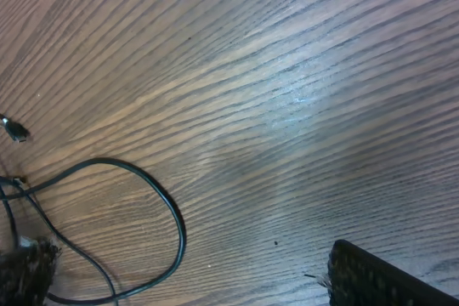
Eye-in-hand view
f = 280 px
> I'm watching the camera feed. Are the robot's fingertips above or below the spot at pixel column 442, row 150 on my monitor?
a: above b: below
b
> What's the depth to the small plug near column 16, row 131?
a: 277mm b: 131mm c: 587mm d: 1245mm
a
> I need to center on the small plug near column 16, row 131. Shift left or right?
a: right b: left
b
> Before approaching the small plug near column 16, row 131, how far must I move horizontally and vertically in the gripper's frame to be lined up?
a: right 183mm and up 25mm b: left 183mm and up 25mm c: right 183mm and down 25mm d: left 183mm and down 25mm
d
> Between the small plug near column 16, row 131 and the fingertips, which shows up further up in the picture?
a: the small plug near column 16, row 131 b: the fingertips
a
